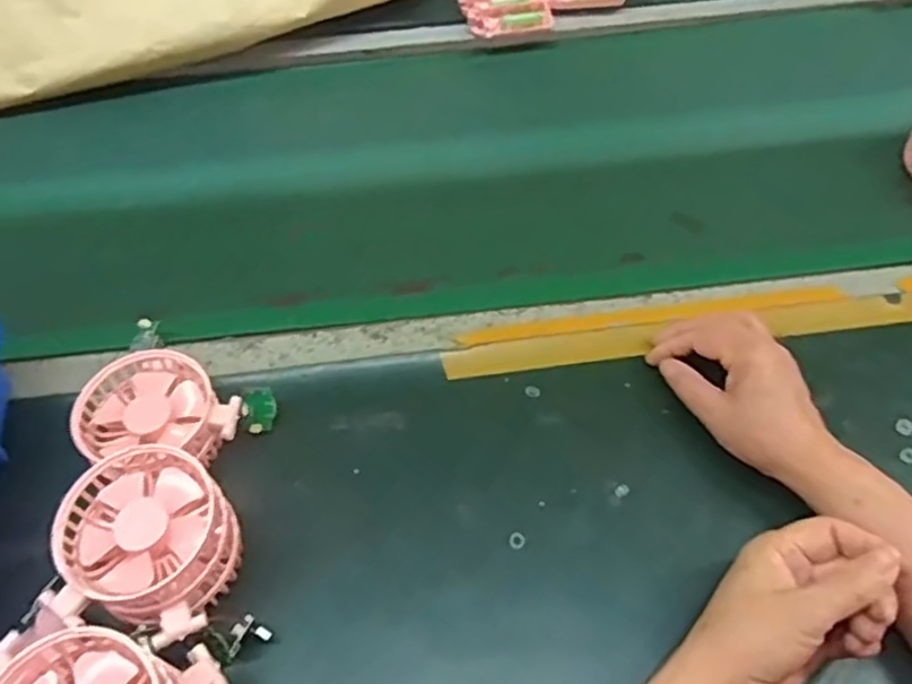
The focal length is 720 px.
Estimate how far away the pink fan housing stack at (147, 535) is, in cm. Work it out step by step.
Opposite edges: (50, 535), (241, 535)
Actual size: about 11.6 cm
Size in pixels = 241 - 50 = 191 px
Depth = focal length * actual size / size in pixels = 720 * 11.6 / 191 = 43.7 cm
